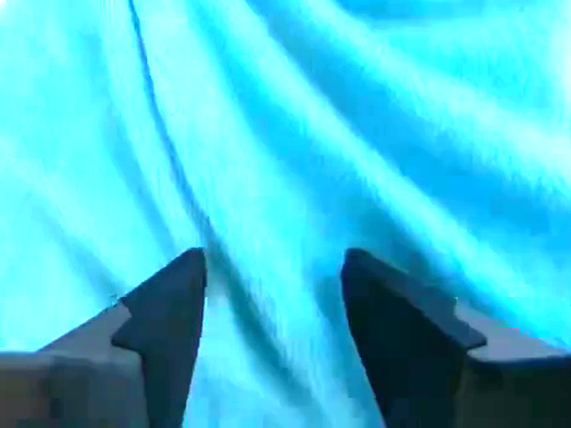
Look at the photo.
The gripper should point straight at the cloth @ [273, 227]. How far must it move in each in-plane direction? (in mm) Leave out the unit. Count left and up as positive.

[3, 9]

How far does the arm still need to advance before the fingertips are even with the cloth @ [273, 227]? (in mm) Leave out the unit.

8

